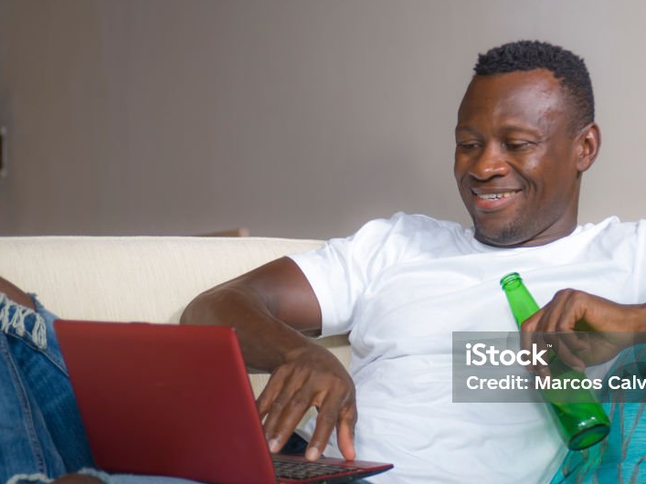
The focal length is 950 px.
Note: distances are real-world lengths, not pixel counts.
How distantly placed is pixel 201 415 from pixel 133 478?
10 cm

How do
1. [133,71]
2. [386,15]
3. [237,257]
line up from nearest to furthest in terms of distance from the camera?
[237,257]
[386,15]
[133,71]

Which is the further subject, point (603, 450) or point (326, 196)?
point (326, 196)

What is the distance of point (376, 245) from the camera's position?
1438 mm

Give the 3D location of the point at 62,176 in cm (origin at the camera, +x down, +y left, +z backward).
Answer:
(-35, 138, -510)

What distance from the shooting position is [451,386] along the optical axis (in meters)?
1.23

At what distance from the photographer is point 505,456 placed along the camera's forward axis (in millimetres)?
1180

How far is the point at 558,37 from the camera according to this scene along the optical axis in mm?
2097

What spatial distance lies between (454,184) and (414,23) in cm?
49

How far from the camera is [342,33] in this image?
2.87 metres

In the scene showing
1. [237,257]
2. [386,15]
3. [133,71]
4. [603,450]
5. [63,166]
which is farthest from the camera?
[63,166]

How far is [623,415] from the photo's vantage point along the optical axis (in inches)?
47.4

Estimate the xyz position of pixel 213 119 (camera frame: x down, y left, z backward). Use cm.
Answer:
(-47, 42, -364)

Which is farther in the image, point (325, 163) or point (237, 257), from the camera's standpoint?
point (325, 163)

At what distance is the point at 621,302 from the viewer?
4.15ft

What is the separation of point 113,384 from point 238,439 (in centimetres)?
15

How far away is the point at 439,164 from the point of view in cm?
245

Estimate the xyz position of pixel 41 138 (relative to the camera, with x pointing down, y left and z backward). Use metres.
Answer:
(-0.58, 1.56, -5.37)

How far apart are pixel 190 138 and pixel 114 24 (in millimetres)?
1032

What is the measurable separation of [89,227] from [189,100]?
1288 mm

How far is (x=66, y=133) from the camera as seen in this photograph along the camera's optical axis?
5.05 metres

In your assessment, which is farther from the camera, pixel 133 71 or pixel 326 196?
pixel 133 71

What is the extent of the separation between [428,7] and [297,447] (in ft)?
5.22
